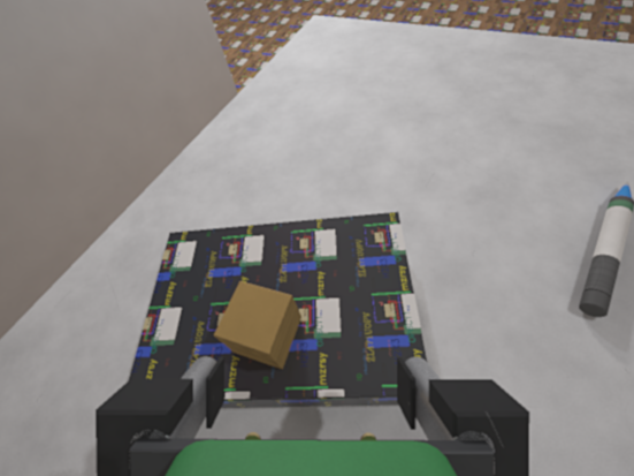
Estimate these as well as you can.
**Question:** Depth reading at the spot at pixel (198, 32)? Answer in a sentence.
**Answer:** From where the picture was taken, the spot at pixel (198, 32) is about 28.2 in away.

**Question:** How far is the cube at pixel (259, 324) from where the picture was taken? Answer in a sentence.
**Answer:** Seen from the camera, the cube at pixel (259, 324) lies at a depth of 8.7 in.

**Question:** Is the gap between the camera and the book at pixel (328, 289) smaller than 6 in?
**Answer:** no

